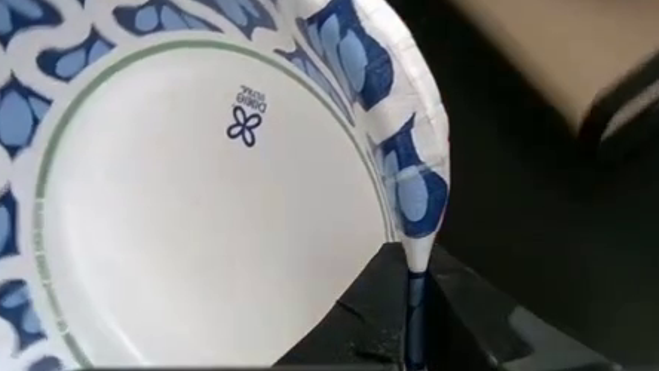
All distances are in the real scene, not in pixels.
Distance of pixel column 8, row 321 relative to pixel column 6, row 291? Roughly 1 centimetre.
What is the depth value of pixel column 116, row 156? 16 centimetres from the camera.
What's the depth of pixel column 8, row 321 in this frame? Roughly 16 centimetres.
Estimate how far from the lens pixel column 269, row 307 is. It's about 14 centimetres away.
